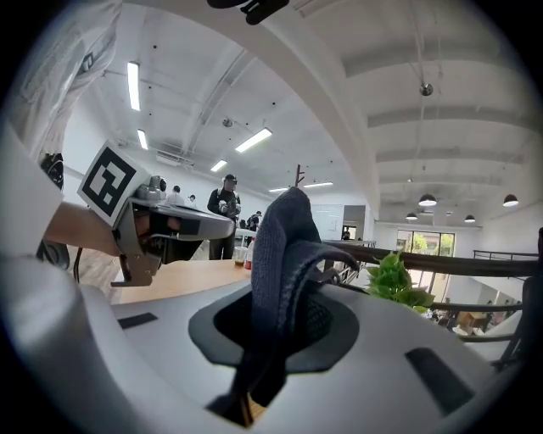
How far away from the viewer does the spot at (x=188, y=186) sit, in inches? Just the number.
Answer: 187.1
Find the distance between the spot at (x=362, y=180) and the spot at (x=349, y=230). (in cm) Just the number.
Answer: 321.2
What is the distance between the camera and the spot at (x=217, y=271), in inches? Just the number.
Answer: 25.5
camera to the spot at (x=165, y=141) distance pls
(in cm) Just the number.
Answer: 352.8
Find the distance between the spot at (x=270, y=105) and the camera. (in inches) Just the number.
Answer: 95.4
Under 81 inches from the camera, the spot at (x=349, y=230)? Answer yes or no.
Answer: no
